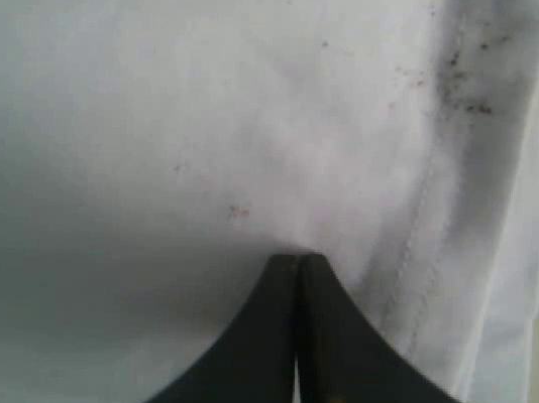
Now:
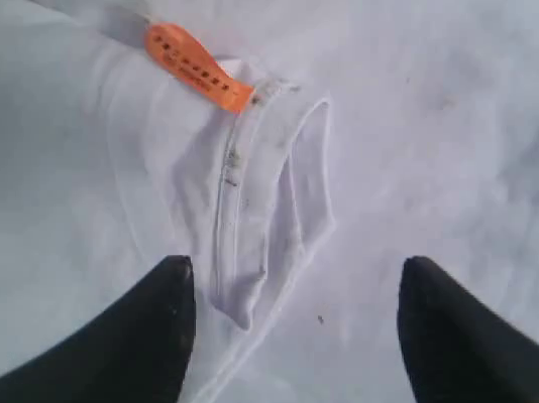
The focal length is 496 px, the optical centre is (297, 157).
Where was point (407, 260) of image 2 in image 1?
on the gripper
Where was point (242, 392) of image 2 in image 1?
out of view
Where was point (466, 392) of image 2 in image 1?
on the gripper
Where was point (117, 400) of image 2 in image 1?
on the gripper
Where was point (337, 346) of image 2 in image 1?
out of view
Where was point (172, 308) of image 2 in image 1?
on the gripper
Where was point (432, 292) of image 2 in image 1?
on the gripper
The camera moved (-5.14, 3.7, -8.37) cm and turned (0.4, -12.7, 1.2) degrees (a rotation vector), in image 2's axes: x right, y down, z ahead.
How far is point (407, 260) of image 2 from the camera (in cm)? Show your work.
In image 1: it moves with the camera, so can't triangulate
Estimated depth ≈ 11.5 cm
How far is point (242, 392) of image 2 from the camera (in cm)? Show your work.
In image 1: out of view, so can't triangulate
Estimated depth ≈ 24.8 cm
